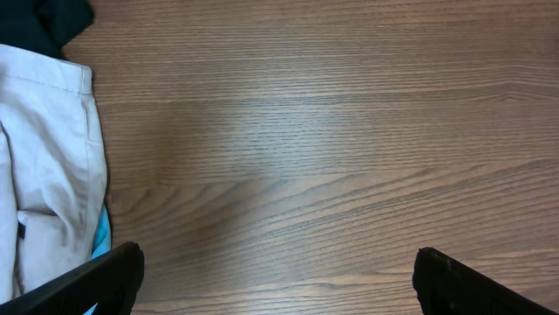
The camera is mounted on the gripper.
[request] Quick one: lateral offset from the jaws to the black garment located at <41, 23> in metres? Digits only. Positive means right.
[reply] -0.218
[request] If I want the jaws centered on the black garment located at <41, 23> vertically in the wrist view, how far up or down do I go in metres? Digits only. Count down as positive.
[reply] -0.070
[request] Give the depth of the black garment located at <41, 23> relative to the camera. I need it in metres. Digits only.
[reply] 0.256
